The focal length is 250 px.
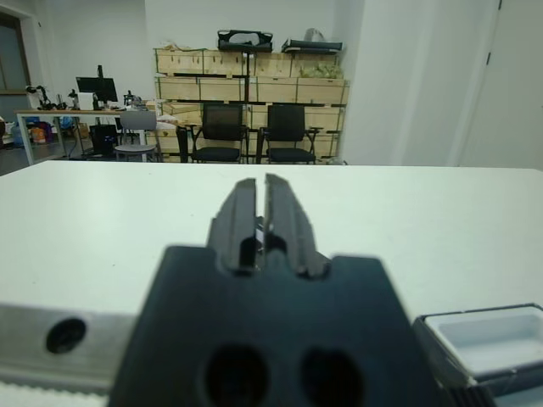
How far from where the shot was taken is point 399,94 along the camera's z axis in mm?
2351

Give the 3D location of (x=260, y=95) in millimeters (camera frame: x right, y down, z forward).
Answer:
(24, -1489, 3389)

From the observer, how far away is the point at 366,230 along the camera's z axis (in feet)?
1.197

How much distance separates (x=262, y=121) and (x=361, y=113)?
1.309 metres

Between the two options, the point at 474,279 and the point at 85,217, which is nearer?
the point at 474,279

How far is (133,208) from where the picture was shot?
16.43 inches

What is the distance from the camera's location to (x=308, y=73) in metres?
3.284

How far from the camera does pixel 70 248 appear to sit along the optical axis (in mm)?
309

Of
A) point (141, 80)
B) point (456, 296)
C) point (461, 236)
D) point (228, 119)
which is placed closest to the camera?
point (456, 296)

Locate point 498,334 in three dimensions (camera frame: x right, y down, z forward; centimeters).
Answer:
(18.2, 9.9, 18.4)

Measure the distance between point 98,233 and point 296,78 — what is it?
11.296ft

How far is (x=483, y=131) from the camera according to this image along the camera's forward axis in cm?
176.0

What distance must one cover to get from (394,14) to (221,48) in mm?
2038

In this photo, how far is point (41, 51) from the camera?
12.416 ft

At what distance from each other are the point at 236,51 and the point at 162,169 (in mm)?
3254

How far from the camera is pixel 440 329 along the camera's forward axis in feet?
0.551

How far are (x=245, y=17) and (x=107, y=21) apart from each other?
2.077 m

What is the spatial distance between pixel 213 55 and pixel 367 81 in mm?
1986

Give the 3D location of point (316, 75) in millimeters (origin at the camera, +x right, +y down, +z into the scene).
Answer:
(749, -1715, 3290)

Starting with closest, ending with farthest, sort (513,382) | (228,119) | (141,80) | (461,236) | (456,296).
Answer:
(513,382) → (456,296) → (461,236) → (228,119) → (141,80)

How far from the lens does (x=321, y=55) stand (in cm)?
320.1

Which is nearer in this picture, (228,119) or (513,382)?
(513,382)

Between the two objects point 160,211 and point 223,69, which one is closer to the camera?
point 160,211
